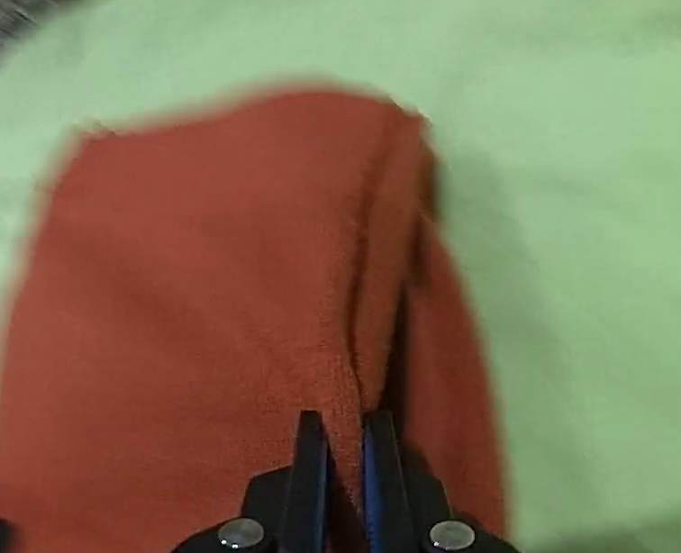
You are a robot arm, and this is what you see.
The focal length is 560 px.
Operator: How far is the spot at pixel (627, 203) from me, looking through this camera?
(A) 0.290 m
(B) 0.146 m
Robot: B
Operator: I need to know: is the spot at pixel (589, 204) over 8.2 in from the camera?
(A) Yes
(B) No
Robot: B
